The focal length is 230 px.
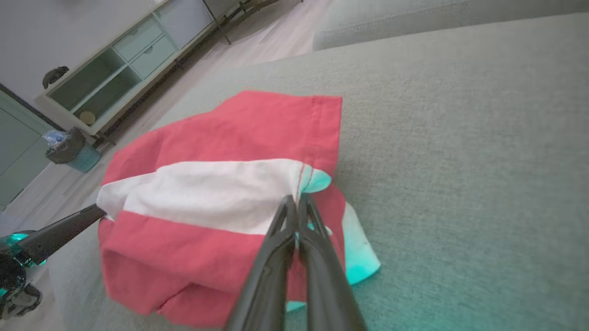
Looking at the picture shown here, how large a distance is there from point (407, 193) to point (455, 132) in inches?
2.05

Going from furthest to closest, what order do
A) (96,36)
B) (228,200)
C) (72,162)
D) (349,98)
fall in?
(96,36), (72,162), (349,98), (228,200)

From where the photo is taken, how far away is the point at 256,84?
0.325 meters

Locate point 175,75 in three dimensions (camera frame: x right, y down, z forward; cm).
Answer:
(-117.6, -106.9, 218.9)

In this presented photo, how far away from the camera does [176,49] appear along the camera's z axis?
1.943 metres

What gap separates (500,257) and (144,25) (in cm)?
242.7

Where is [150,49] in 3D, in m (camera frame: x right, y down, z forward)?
(-1.169, -1.088, 1.788)

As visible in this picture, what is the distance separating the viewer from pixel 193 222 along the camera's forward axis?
0.114m

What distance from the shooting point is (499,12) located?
0.976 feet

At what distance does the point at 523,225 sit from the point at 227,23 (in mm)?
2936

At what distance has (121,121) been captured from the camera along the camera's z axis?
2.039 m

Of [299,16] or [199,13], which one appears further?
[199,13]

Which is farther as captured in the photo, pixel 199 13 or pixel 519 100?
pixel 199 13

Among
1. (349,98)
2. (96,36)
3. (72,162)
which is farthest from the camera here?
(96,36)

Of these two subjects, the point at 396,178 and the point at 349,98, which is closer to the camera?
the point at 396,178

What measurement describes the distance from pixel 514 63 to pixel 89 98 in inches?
90.07

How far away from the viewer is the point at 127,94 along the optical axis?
1780 mm

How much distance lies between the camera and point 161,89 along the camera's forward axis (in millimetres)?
2089

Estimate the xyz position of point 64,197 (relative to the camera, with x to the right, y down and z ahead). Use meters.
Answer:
(-1.630, 0.098, 1.538)

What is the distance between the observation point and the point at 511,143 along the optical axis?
12.0cm

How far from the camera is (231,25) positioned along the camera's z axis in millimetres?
2333

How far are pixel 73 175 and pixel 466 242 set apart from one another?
96.56 inches

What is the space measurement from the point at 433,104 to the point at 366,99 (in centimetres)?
5.3
